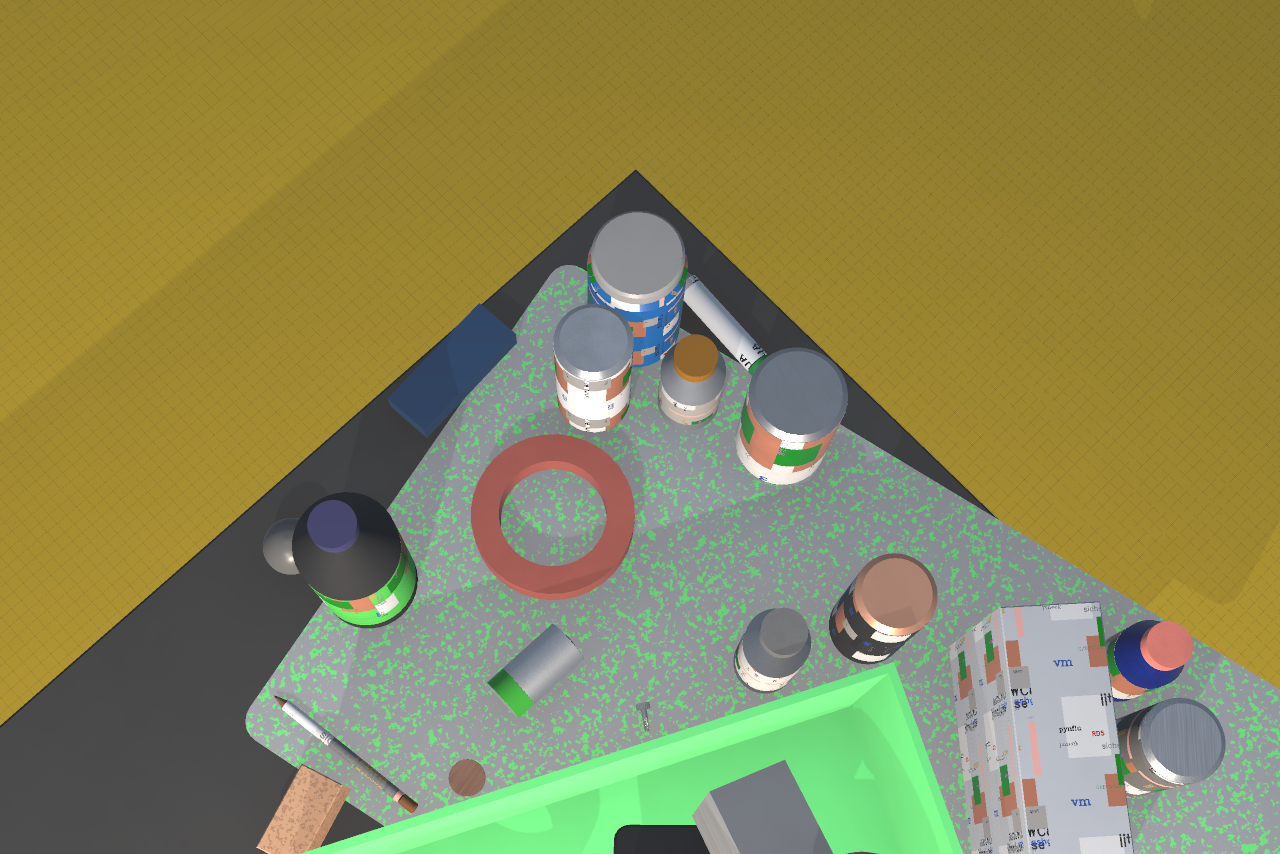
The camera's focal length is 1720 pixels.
Query: The spot at (729, 253) — depth? Tell me briefly.
Result: Close to 2.13 m.
Query: What's the camera depth reading for the jar at (640, 279)? Tell me briefly.
Result: Around 1.13 m.
Query: Identify the one closer to the camera: the spot at (1079, 6) or the can at (1169, 746). Tell me briefly.
Result: The can at (1169, 746).
Query: What is the distance between the camera and the spot at (642, 335)? Tell me briefly.
Result: Looks like 1.19 m.
Query: I need the actual distance from the bottle at (1146, 657) to the jar at (640, 279), not the on-screen one. Tell me briefly.
Result: approx 0.41 m
Query: distance between the spot at (519, 475) and the can at (1169, 746)? Tell me briefly.
Result: Close to 0.47 m.
Query: Compute the depth of the bottle at (1146, 657) in camera coordinates. Answer in a sentence.
Result: The bottle at (1146, 657) sits about 1.10 m away.
